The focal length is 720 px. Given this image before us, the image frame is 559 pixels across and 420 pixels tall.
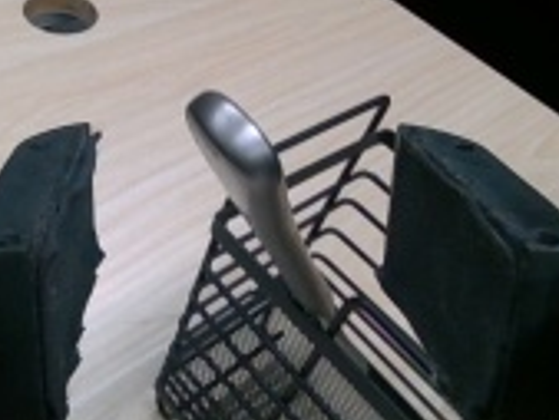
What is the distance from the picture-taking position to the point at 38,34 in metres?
0.435

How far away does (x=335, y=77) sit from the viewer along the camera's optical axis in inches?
19.18

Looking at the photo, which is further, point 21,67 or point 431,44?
point 431,44

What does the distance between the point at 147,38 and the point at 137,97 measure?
2.45 inches

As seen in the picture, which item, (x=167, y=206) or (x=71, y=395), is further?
(x=167, y=206)

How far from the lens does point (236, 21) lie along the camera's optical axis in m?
0.501

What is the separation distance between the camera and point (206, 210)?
378 mm

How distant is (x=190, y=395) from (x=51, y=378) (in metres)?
0.218

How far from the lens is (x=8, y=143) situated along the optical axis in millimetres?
370

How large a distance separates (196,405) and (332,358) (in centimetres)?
12.1

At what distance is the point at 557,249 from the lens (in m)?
0.078

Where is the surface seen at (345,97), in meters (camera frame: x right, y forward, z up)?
(0.042, 0.475, 0.074)

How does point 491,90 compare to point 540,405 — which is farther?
point 491,90

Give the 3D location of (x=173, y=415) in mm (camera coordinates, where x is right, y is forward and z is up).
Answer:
(-43, 292, -82)

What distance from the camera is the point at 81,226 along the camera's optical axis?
9.0cm

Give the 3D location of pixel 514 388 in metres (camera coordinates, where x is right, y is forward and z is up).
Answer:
(0.025, 0.084, -0.019)

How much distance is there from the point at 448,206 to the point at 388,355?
0.267 metres

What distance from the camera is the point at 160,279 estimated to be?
0.343m

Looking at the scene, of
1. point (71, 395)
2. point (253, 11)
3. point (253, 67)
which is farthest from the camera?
point (253, 11)

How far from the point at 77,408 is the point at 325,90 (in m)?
0.268

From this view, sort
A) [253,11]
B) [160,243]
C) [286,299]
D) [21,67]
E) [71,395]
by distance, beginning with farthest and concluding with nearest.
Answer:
[253,11], [21,67], [160,243], [71,395], [286,299]

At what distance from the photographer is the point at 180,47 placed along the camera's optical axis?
1.525 ft

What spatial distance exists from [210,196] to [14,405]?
12.26 inches
